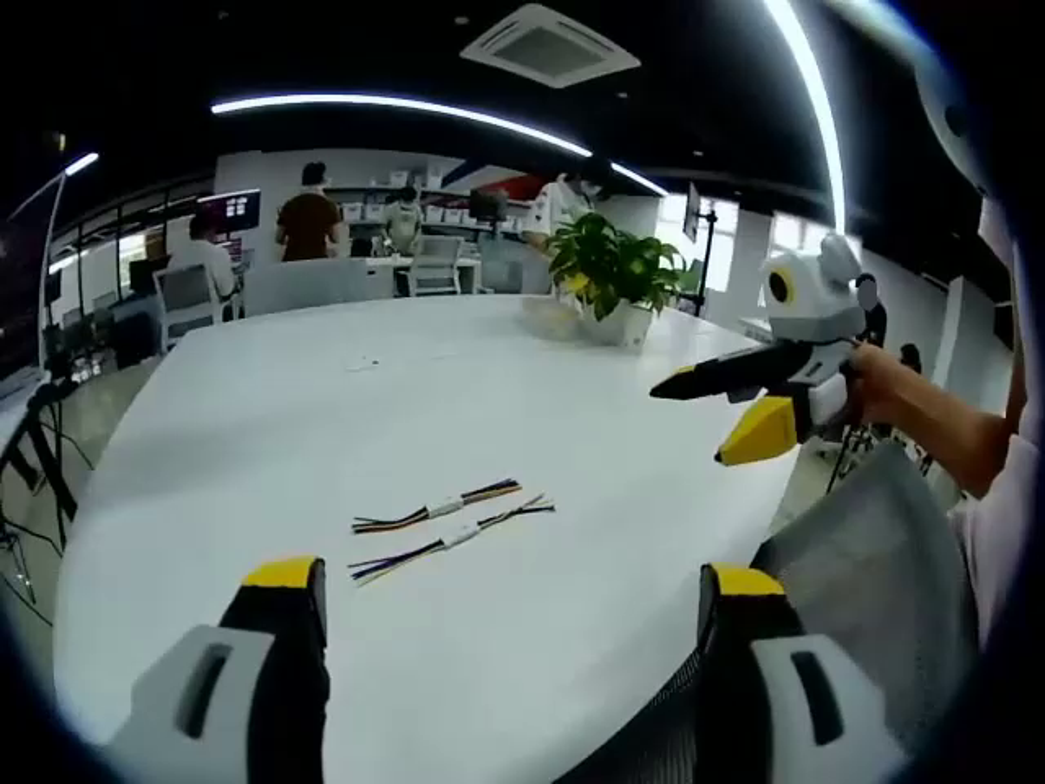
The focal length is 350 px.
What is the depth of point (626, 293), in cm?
76.3
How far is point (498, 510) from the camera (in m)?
0.298
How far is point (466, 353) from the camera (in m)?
0.659
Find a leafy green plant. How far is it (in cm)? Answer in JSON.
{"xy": [604, 262], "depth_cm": 74.6}
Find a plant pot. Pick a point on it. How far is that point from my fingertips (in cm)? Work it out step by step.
Where the fingertips would meet: pixel (514, 537), depth ≈ 12.4 cm
Plant pot: pixel (626, 327), depth ≈ 79.8 cm
Forward = object depth − fingertip depth = 79.8 − 12.4 = 67.4 cm
Right of the fingertips ≈ 25.8 cm
Down from the fingertips ≈ -23.7 cm
Total distance = √(forward² + right² + down²) = √(67.4² + 25.8² + (-23.7)²) = 76.0 cm
